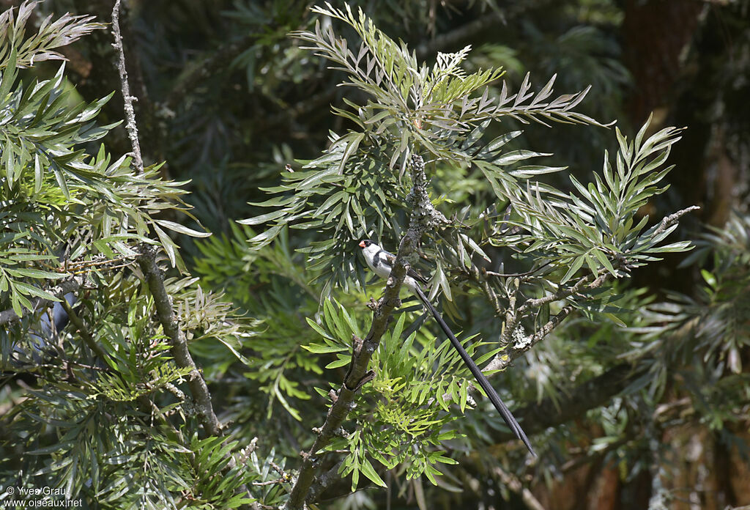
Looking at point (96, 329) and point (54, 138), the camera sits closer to point (54, 138).
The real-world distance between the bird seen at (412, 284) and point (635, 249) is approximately 24.0 cm.
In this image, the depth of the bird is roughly 110.2 cm.
